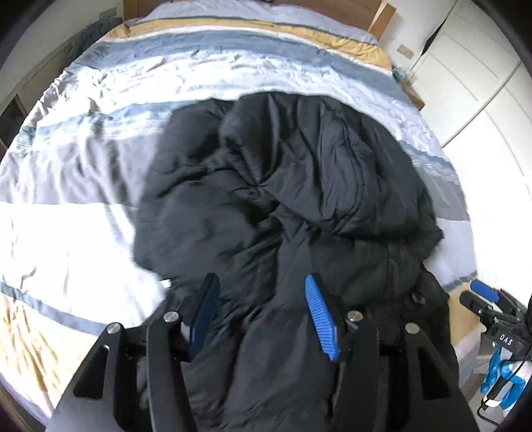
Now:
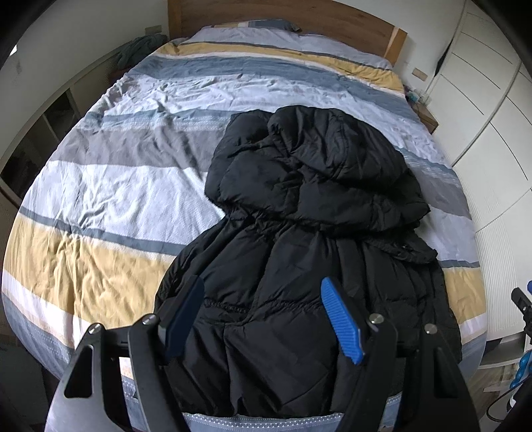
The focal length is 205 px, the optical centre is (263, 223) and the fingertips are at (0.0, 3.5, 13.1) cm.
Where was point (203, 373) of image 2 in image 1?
out of view
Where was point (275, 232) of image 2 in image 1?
[243, 317]
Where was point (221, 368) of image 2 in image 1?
out of view
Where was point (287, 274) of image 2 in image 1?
[265, 388]
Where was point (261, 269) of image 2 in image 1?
[229, 375]
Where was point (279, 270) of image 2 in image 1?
[254, 381]
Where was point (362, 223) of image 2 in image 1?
[373, 297]
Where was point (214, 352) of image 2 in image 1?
out of view
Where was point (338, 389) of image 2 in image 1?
out of view
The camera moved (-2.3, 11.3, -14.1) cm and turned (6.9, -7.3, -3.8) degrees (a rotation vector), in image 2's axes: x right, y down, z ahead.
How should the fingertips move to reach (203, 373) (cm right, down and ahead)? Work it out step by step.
In image 1: out of view, so can't triangulate
Depth ≈ 19.8 cm
Right of the camera ≈ -7.6 cm
Down from the camera ≈ 18.8 cm
From the fingertips = (right, down, depth) - fingertips = (-7.6, 18.8, 19.8) - (0.0, 3.5, 13.1) = (-7.6, 15.3, 6.7) cm
If I closed now, would that point be between the fingertips? no
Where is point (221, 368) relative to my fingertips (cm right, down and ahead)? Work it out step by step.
In image 1: out of view, so can't triangulate
Depth ≈ 21.5 cm
Right of the camera ≈ -5.6 cm
Down from the camera ≈ 19.0 cm
From the fingertips = (right, down, depth) - fingertips = (-5.6, 19.0, 21.5) - (0.0, 3.5, 13.1) = (-5.6, 15.5, 8.4) cm
If I closed now, would that point be between the fingertips? no
